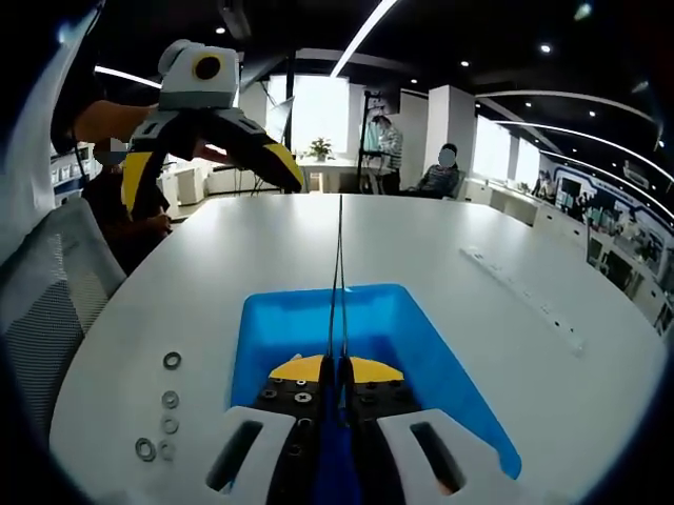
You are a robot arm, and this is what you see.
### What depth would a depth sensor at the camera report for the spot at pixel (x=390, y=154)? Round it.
174 centimeters

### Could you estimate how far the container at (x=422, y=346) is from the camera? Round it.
13 centimeters

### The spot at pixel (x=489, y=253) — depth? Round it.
38 centimeters

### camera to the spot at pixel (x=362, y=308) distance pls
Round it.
17 centimeters

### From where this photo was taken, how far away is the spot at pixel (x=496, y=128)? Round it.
349 centimeters

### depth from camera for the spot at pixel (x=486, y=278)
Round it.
29 centimeters

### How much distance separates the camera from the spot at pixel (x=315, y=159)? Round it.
283 centimeters

